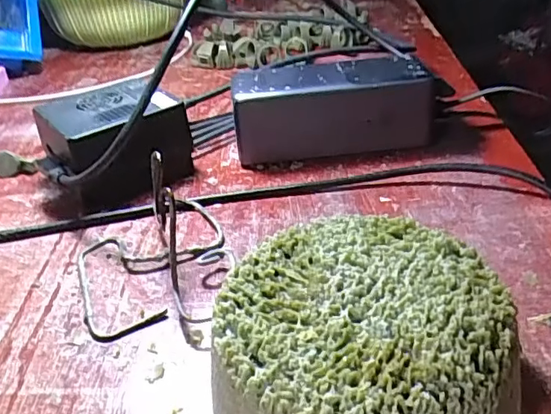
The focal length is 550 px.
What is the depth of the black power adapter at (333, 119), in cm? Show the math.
Edge pixels: (234, 120), (435, 96)
Actual size ≈ 13.6 cm
Size in pixels = √((435 − 234)² + (120 − 96)²) = 202 px
Distance from the camera = focal length × actual size / size in pixels = 550 × 13.6 / 202 = 37.0 cm
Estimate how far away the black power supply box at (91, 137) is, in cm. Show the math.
Edge pixels: (46, 152), (187, 114)
Actual size ≈ 9.5 cm
Size in pixels = √((187 − 46)² + (152 − 114)²) = 146 px
Distance from the camera = focal length × actual size / size in pixels = 550 × 9.5 / 146 = 35.8 cm
